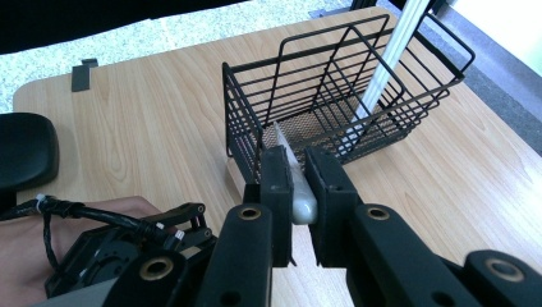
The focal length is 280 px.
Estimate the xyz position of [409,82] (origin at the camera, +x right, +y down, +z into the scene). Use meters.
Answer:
(0.212, -0.107, 0.420)

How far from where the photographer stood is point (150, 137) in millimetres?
330

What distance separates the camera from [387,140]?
0.339 m

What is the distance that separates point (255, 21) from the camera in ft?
4.631

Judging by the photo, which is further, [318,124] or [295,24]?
[295,24]

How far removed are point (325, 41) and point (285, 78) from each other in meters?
0.112

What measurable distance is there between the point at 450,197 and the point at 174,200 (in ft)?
1.036

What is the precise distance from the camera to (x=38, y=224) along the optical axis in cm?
18.5

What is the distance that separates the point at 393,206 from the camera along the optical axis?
31.3 centimetres

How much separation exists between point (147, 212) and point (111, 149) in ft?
0.470

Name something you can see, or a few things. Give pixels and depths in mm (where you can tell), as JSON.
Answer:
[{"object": "flat pale grey utensil", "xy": [301, 192]}, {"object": "black wire basket", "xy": [345, 96]}, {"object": "long white stick", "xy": [396, 46], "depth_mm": 264}]

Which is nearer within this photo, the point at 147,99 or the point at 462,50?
the point at 147,99

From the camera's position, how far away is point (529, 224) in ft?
1.039

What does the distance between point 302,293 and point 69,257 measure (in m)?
0.192

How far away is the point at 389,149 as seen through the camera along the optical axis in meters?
0.352

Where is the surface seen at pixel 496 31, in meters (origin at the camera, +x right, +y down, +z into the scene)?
(1.141, -0.613, 1.391)

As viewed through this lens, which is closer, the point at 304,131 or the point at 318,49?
the point at 318,49

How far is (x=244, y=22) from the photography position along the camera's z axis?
140.0 centimetres
